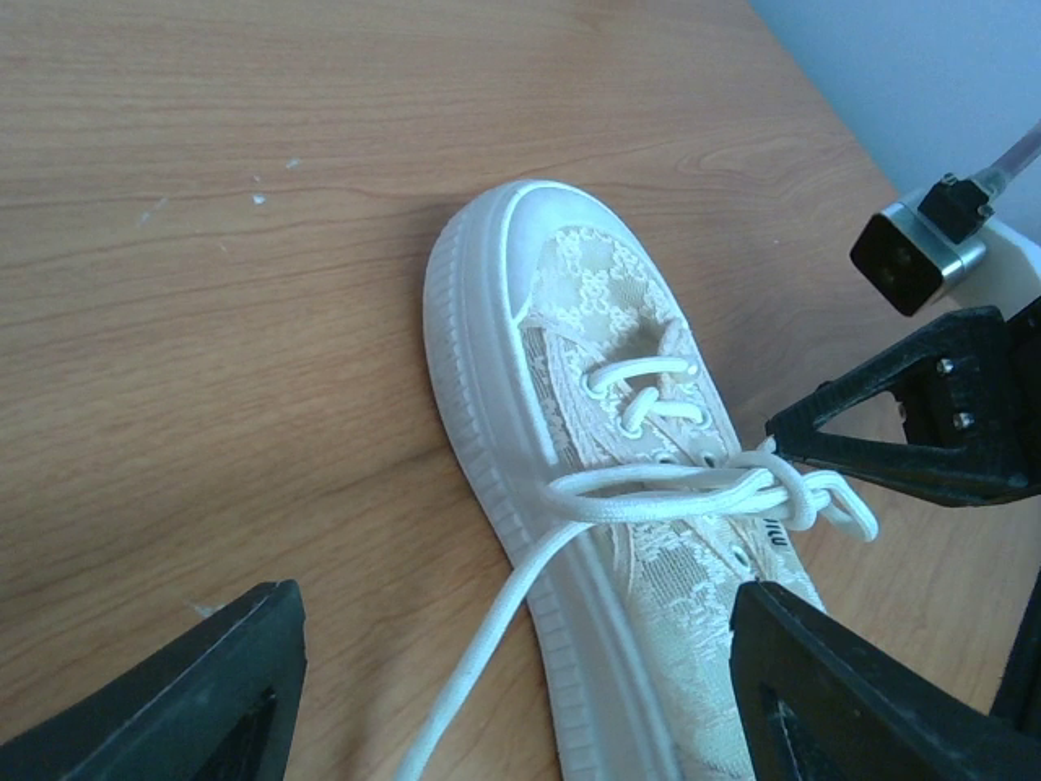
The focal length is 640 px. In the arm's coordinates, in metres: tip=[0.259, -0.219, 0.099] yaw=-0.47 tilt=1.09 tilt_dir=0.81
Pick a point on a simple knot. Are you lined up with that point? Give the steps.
Simple knot: at (786, 488)
Spot straight below the gripper: (346, 697)
Offset right in the picture ≈ 0.090 m
Offset up in the picture ≈ 0.049 m
Picture right, in the arm's axes = (cos(yaw), sin(yaw)) = (cos(-0.47), sin(-0.47)) = (0.892, -0.453)
Picture up, in the arm's axes = (-sin(yaw), cos(yaw)) = (0.453, 0.892)
Move = offset right · picture right + offset up · picture up = 0.090 · (0.892, -0.453) + 0.049 · (0.453, 0.892) = (0.102, 0.003) m
New position = tip + move = (0.259, -0.219) + (0.102, 0.003) = (0.361, -0.216) m
Distance to move = √(0.102² + 0.003²) = 0.102 m
Lined up (within 0.02 m)? 0.102 ≥ 0.02, so no
